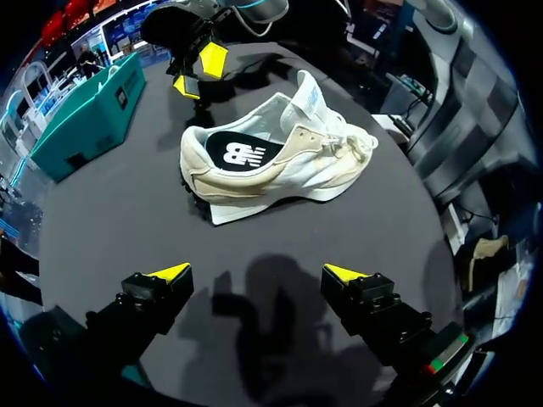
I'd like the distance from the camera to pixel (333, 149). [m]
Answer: 0.202 m from the camera.
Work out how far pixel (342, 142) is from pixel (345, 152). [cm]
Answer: I get 2.4 cm.
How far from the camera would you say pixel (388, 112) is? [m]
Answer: Depth: 0.853 m.
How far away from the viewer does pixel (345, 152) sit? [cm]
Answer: I'd estimate 21.8 cm.
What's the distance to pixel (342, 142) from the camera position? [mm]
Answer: Around 200 mm.
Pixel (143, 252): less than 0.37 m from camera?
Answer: Yes
